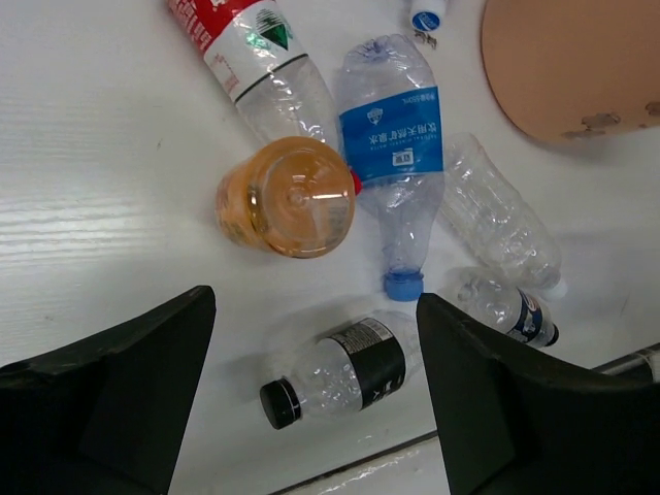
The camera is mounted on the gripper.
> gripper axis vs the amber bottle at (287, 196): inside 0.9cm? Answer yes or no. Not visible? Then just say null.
No.
